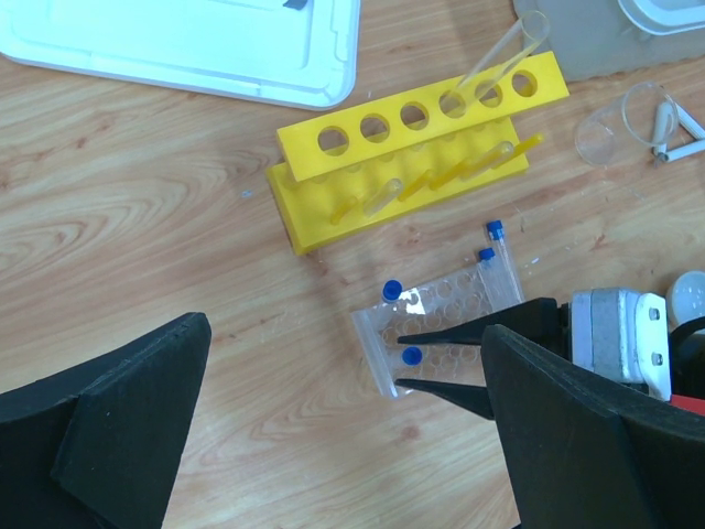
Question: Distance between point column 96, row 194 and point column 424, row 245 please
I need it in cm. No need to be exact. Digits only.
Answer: 28

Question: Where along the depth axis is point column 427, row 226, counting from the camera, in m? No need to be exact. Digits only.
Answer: 0.43

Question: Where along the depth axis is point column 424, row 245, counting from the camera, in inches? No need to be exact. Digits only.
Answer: 17

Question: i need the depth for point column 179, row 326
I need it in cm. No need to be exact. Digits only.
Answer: 13

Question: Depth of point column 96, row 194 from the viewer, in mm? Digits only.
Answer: 374

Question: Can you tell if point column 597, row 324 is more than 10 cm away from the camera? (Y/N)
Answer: Y

